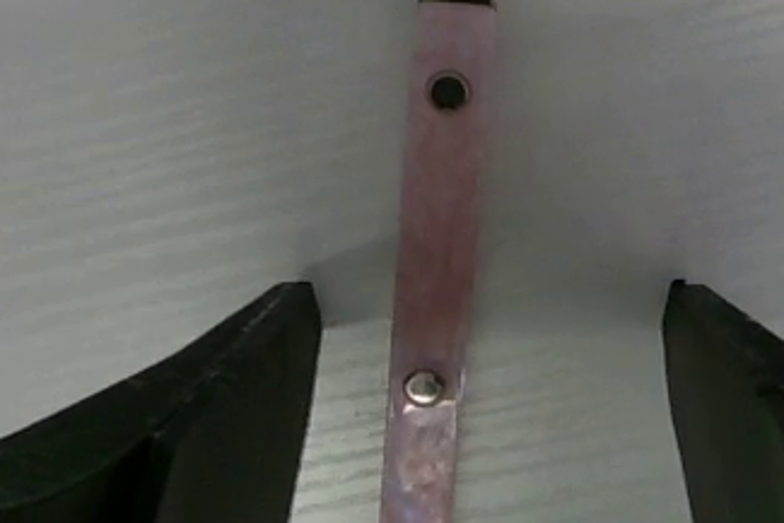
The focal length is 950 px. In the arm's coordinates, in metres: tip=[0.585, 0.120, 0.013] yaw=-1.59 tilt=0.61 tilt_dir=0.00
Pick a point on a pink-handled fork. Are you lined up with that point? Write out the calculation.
Pink-handled fork: pixel (442, 225)
Spot straight below the gripper: (486, 304)
Offset right in the picture ≈ -0.006 m
Offset up in the picture ≈ 0.014 m
Picture right, in the arm's axes = (cos(yaw), sin(yaw)) = (cos(-1.59), sin(-1.59)) = (-0.019, -1.000)
Picture up, in the arm's axes = (-sin(yaw), cos(yaw)) = (1.000, -0.019)
Move = offset right * picture right + offset up * picture up = -0.006 * (-0.019, -1.000) + 0.014 * (1.000, -0.019) = (0.014, 0.006) m
New position = tip + move = (0.585, 0.120) + (0.014, 0.006) = (0.599, 0.126) m
Distance to move = sqrt(0.014^2 + 0.006^2) = 0.015 m
Lined up (within 0.02 m)? 0.015 < 0.02, so yes
